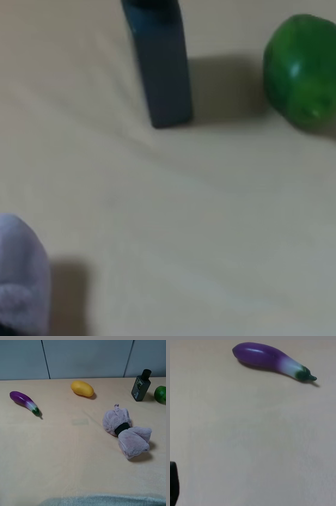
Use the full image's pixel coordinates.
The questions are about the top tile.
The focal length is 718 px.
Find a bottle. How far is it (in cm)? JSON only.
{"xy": [154, 49], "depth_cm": 46.9}
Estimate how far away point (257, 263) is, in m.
0.49
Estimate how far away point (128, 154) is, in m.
0.53
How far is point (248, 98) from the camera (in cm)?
54.9
